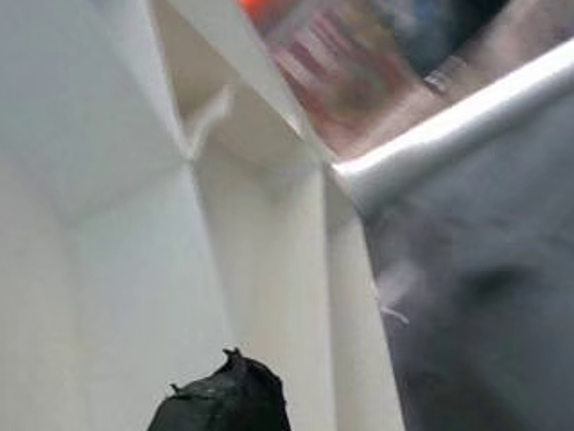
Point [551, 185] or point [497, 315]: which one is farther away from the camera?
Point [551, 185] is further away.
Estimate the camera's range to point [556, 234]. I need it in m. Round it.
0.46 metres, roughly.
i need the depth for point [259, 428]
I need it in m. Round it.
Estimated at 0.10 metres.
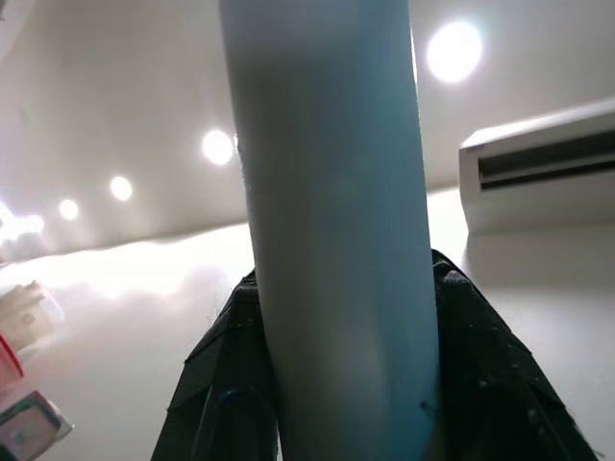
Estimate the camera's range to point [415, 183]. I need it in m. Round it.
0.06 metres, roughly.
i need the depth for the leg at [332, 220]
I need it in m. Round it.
Estimated at 0.06 metres.
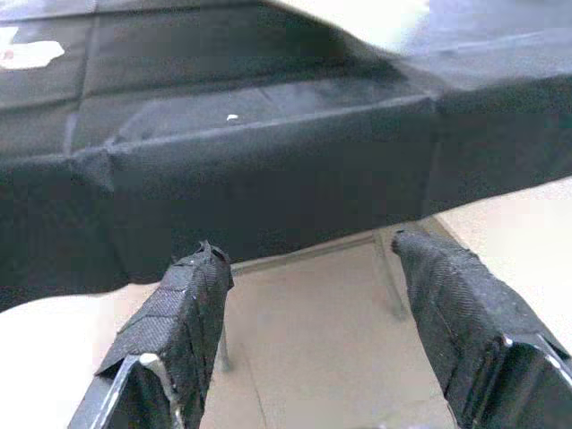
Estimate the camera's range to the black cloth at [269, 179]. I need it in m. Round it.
0.25 metres, roughly.
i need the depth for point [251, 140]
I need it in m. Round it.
Estimated at 0.24 metres.
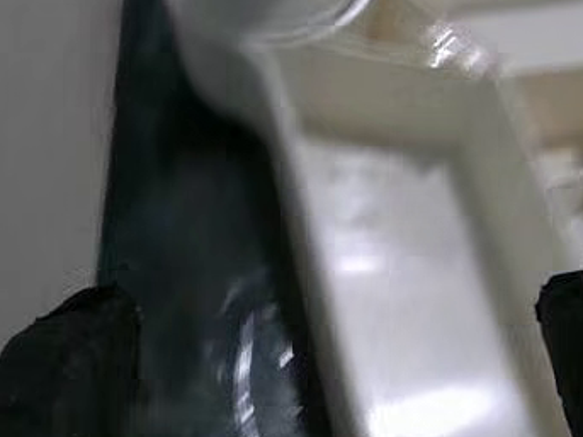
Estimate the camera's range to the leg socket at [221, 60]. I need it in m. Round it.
0.19 metres, roughly.
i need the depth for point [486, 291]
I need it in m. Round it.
Estimated at 0.18 metres.
